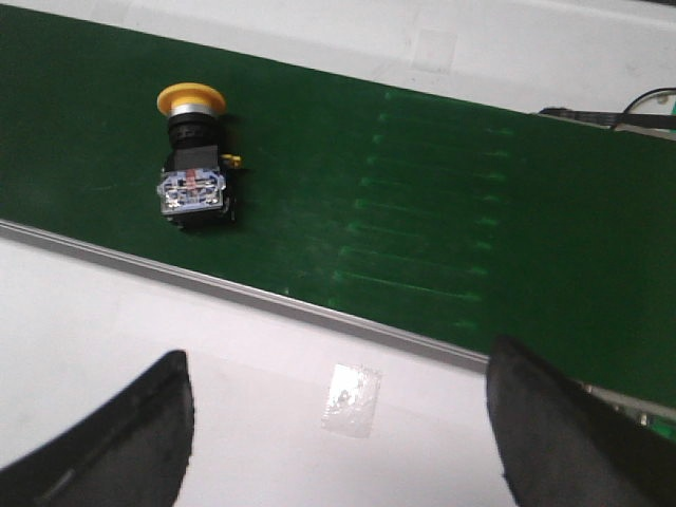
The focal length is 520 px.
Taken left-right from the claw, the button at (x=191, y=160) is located 86 millimetres left.
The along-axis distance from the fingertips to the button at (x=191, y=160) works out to 196 millimetres.
